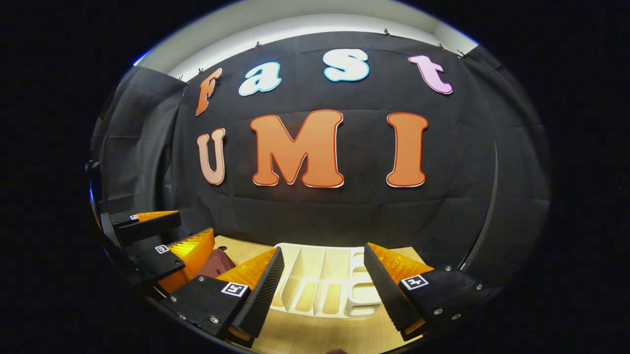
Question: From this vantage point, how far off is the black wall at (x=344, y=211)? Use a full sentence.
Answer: The distance between the lens and the black wall at (x=344, y=211) is 57.6 centimeters.

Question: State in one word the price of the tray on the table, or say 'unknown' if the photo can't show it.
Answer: Unknown

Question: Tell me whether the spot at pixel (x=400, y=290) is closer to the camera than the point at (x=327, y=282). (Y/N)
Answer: Y.

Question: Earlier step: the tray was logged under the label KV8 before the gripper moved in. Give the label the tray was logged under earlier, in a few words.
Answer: Label KV8

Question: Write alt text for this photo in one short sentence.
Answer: A fisheye view of gripper fingers near a pale tray, with colourful letters on a black curtain behind.

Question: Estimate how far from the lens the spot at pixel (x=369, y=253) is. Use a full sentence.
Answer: The camera sees the spot at pixel (x=369, y=253) at a depth of 12.5 centimeters.

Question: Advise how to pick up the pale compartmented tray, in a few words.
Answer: Grip it gently by the rim.

